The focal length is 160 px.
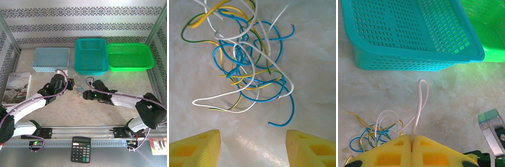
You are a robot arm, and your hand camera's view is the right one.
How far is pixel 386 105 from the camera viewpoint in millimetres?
281

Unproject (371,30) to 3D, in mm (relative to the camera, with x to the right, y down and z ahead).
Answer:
(-106, -111, 334)

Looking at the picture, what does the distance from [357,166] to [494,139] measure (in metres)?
0.143

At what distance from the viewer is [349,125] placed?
23.2 centimetres

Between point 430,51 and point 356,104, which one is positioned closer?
point 356,104

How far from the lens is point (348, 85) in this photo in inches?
10.17

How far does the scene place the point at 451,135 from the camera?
33.0 cm

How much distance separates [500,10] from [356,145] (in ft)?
2.213

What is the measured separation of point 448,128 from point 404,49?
198 mm

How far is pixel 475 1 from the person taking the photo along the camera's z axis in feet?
1.886

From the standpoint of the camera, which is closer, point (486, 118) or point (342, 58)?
point (486, 118)

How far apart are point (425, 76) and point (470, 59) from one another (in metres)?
0.110

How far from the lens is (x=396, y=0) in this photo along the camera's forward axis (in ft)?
1.403

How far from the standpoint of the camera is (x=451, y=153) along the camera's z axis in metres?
0.071

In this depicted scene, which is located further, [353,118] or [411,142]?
[353,118]

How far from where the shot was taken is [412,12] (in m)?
0.442

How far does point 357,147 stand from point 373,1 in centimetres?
32.6

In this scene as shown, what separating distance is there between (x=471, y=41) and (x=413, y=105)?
178mm

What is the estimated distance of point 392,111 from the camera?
0.913 ft

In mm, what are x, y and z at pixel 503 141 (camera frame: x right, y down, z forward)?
(79, 56, 159)

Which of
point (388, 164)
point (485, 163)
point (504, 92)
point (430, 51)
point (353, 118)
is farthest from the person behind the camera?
point (504, 92)

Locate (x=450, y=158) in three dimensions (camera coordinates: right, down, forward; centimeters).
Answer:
(1.2, 3.2, 6.8)

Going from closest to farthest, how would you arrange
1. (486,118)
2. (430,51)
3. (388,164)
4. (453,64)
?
1. (388,164)
2. (486,118)
3. (453,64)
4. (430,51)
